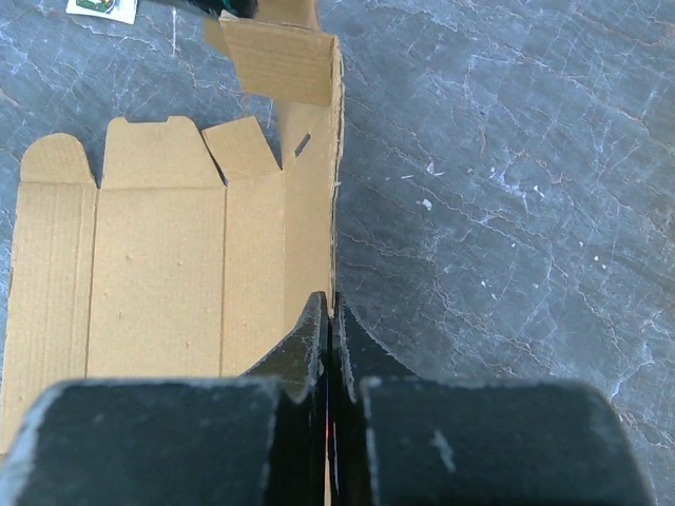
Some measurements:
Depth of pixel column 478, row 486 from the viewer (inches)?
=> 1.1 inches
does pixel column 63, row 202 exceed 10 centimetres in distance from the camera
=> yes
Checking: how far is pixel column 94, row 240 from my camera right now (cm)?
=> 27.2 centimetres
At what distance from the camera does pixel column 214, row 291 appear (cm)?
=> 26.5 centimetres
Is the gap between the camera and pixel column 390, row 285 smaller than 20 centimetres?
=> no
